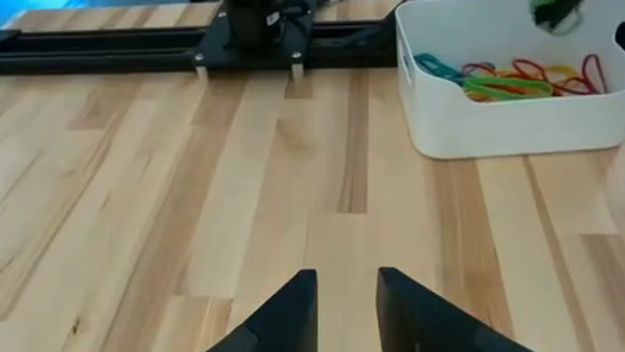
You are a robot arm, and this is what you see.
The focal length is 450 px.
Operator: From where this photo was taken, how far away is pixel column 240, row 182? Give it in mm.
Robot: ~385 millimetres
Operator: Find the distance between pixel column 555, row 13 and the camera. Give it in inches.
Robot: ~13 inches
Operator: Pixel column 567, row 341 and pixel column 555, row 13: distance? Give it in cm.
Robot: ~23 centimetres
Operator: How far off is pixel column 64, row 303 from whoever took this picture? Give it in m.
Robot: ~0.31 metres
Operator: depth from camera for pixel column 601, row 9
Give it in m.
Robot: ~0.42 metres
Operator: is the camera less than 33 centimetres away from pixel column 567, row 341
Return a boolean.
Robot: True
